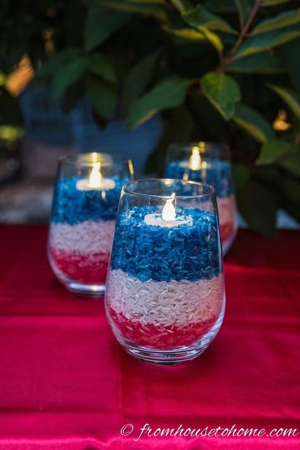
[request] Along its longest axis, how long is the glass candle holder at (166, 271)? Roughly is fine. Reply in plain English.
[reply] It measures roughly 138 millimeters.
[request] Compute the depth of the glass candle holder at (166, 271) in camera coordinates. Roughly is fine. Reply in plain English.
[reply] Roughly 592 millimeters.
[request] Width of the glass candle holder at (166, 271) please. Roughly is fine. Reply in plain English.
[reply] 85 millimeters wide.
